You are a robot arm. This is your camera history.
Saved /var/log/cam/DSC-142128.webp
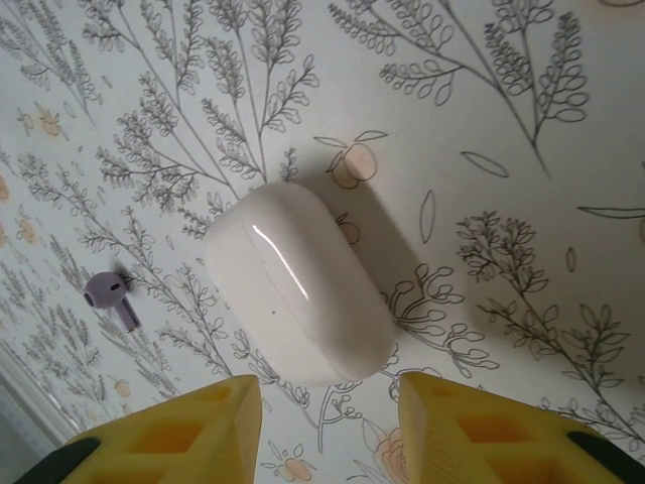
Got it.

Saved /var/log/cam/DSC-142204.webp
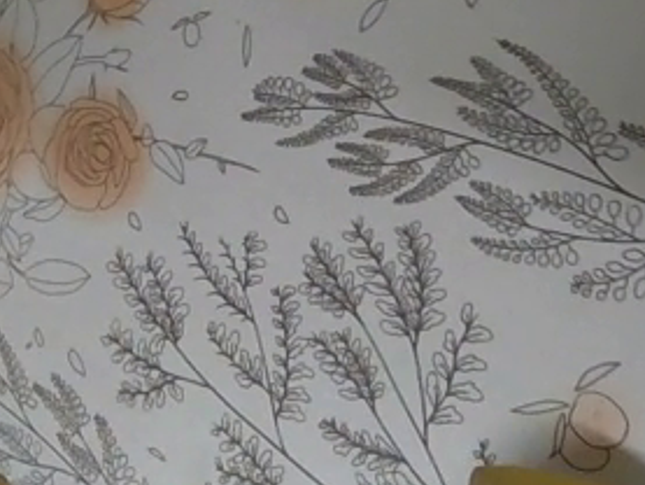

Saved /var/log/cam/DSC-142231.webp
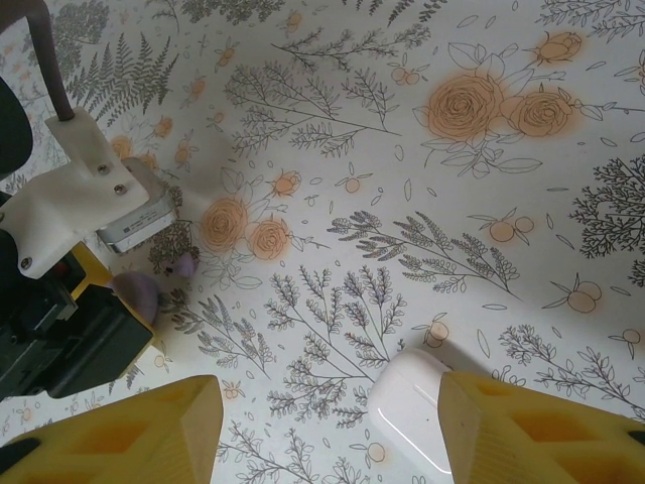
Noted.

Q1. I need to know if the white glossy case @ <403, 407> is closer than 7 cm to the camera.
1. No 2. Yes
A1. 1

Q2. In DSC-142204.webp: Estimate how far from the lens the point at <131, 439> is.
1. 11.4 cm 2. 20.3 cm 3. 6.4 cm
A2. 2

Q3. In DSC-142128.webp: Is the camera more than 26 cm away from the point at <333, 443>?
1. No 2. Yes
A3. 1

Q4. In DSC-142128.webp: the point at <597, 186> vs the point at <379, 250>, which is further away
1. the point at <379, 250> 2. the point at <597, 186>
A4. 1

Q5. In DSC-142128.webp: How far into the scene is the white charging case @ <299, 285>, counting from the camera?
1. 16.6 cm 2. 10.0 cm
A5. 2

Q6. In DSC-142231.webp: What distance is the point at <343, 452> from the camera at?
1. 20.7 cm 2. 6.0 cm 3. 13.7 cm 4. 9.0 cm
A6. 1

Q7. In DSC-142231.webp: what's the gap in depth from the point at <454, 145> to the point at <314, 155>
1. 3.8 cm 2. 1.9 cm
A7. 1

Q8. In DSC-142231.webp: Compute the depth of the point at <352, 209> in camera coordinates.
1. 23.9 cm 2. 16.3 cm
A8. 1

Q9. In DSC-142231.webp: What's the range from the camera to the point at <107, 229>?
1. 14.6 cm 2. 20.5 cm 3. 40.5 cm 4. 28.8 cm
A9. 2

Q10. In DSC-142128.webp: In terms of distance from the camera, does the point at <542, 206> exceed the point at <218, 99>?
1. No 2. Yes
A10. 1

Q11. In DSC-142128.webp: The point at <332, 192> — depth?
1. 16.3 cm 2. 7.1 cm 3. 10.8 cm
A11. 3

